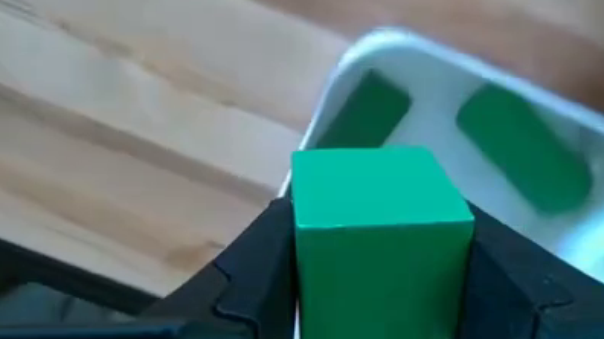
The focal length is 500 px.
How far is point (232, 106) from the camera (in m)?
0.25
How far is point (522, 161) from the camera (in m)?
0.22
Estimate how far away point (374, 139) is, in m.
0.23
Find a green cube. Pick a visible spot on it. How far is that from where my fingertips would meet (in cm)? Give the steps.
Where the fingertips would meet: pixel (367, 218), depth ≈ 10.9 cm
Green cube: pixel (383, 219), depth ≈ 8.3 cm
Ahead = object depth - fingertip depth = 8.3 - 10.9 = -2.6 cm
Right of the fingertips ≈ 0.0 cm
Down from the fingertips ≈ -0.4 cm
Total distance = √(ahead² + right² + down²) = √((-2.6)² + 0.0² + (-0.4)²) = 2.6 cm
